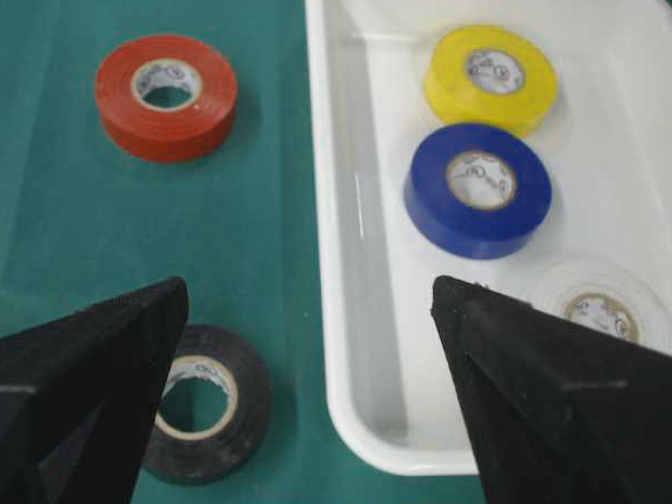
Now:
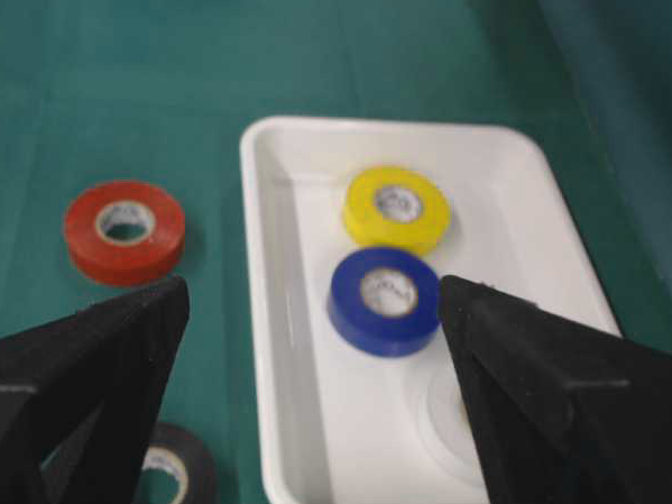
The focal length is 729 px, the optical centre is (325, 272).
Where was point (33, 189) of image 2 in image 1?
[59, 41]
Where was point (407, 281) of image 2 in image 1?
[503, 167]
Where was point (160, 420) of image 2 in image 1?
[206, 322]
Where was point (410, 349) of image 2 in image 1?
[504, 250]
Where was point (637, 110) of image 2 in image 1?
out of view
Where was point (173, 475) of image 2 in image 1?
[221, 387]
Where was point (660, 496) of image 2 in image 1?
on the gripper
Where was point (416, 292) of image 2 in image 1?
[514, 181]
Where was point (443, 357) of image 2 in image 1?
[541, 261]
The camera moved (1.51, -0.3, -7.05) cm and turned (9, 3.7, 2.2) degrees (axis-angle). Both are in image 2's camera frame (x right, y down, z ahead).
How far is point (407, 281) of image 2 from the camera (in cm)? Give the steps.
In image 1: (503, 167)
Lens distortion: small
Corrected for the turn = (503, 167) rotated by (-9, -3.7, -2.2) degrees = (450, 277)
Parallax in x = 450 - 407 = 43 px
Pixels from centre = 450 - 325 = 125 px
Depth = (focal length × move right - pixels from centre × move ahead) / parallax = (729 × 1.51 - 125 × (-7.05)) / 43 = (1100.79 - (-881.25)) / 43 = 1982.04 / 43 = 46.1 cm
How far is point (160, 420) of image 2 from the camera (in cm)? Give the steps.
In image 1: (206, 322)
Lens distortion: small
Corrected for the turn = (206, 322) rotated by (-9, -3.7, -2.2) degrees = (158, 446)
Parallax in y = 446 - 420 = 26 px
Pixels from centre = 446 - 272 = 174 px
Depth = (focal length × move down - pixels from centre × move ahead) / parallax = (729 × (-0.3) - 174 × (-7.05)) / 26 = (-218.7 - (-1226.7)) / 26 = 1008 / 26 = 38.8 cm
